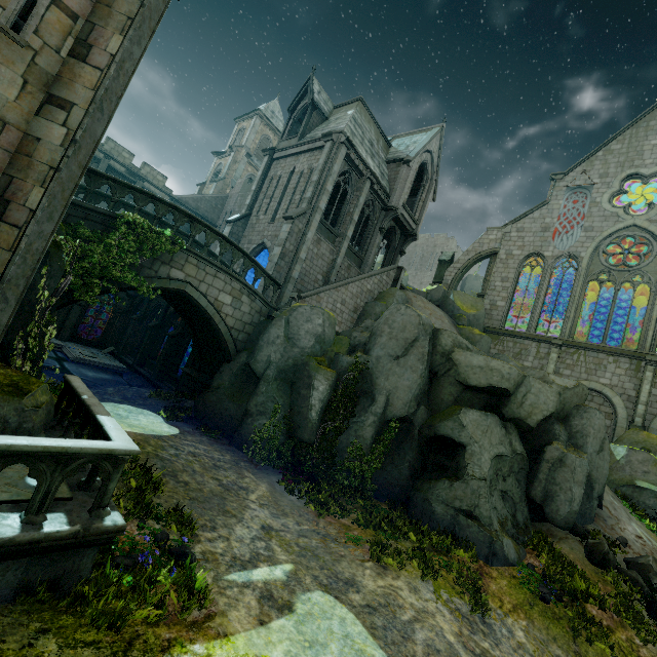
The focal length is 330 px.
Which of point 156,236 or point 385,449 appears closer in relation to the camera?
point 156,236

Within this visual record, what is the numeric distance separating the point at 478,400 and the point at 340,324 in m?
9.80

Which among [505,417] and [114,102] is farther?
[505,417]

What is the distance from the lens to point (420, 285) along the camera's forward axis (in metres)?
58.6

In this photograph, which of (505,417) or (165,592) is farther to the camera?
(505,417)

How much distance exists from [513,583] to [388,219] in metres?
22.9

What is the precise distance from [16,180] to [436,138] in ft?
96.9

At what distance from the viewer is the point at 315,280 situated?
21.8 metres

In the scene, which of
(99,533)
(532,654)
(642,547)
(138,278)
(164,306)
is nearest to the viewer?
(99,533)

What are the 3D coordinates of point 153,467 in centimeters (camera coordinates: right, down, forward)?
(-455, 361, 853)

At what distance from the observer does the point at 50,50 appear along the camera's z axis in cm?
654

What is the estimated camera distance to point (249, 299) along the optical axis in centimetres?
1492

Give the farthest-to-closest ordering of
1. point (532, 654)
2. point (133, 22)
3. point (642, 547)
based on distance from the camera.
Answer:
1. point (642, 547)
2. point (532, 654)
3. point (133, 22)

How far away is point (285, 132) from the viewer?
84.3 ft

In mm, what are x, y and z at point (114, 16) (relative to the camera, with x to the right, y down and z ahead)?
(-4497, -6546, 6902)

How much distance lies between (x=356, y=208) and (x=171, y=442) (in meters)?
18.6

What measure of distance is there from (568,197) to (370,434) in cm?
2679

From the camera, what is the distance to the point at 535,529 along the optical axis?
11.9m

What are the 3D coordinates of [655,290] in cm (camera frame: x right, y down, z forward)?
(2155, -254, 2166)

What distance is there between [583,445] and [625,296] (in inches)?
1605

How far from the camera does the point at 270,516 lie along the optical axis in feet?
29.7

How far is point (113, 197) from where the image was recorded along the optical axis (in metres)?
10.6

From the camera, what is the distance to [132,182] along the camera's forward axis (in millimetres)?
29172
